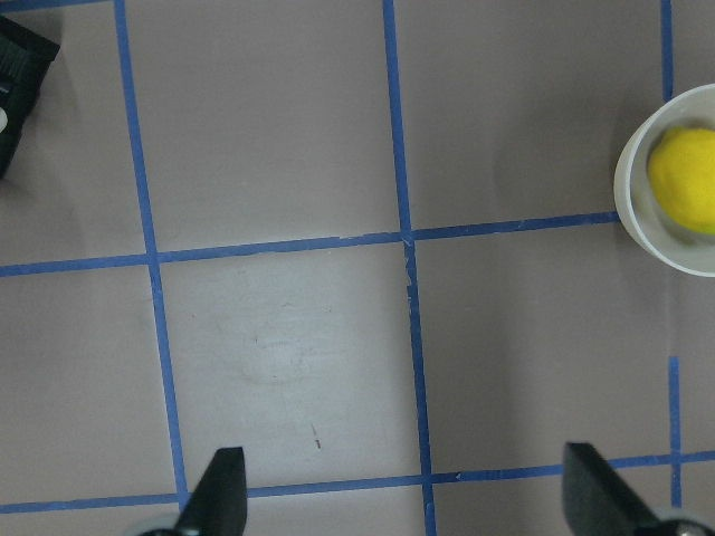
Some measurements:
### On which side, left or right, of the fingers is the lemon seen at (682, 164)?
right

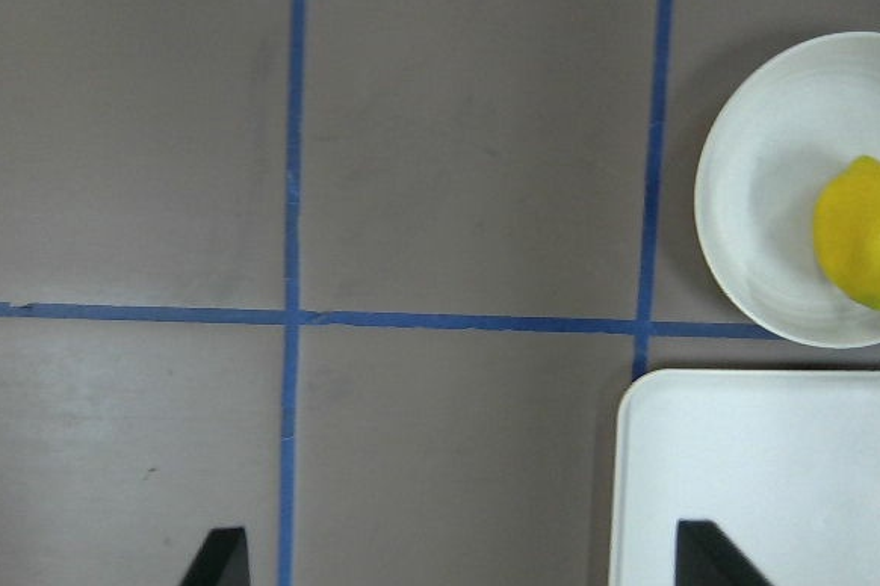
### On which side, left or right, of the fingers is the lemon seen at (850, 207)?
right

